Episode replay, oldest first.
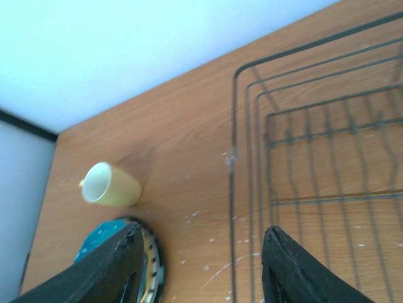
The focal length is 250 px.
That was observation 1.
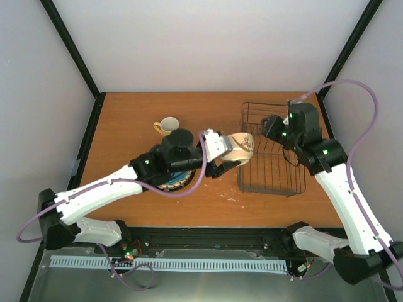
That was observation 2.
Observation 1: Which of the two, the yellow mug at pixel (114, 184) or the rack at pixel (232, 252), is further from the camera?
the yellow mug
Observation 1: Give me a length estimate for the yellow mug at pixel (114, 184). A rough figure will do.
about 0.12 m
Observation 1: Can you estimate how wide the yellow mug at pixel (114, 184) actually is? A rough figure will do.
about 0.08 m
